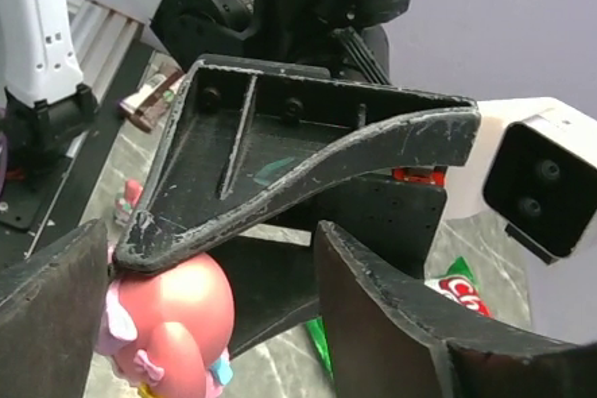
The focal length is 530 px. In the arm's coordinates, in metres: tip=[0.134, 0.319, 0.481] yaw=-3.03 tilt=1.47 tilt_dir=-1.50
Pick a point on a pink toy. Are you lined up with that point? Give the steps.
Pink toy: pixel (167, 325)
Where the gripper would land if lowered straight down: (205, 239)
Offset right in the picture ≈ -0.008 m
Offset up in the picture ≈ -0.024 m
Picture right, in the arm's axes = (cos(yaw), sin(yaw)) = (cos(-3.03), sin(-3.03)) = (-0.994, -0.111)
Picture up, in the arm's axes = (-sin(yaw), cos(yaw)) = (0.111, -0.994)
Move = offset right · picture right + offset up · picture up = -0.008 · (-0.994, -0.111) + (-0.024) · (0.111, -0.994) = (0.005, 0.025) m
Goal = tip + move = (0.134, 0.319) + (0.005, 0.025) = (0.139, 0.344) m
Length of the move = √(0.005² + 0.025²) = 0.025 m
Lined up (within 0.02 m)? 0.025 ≥ 0.02, so no
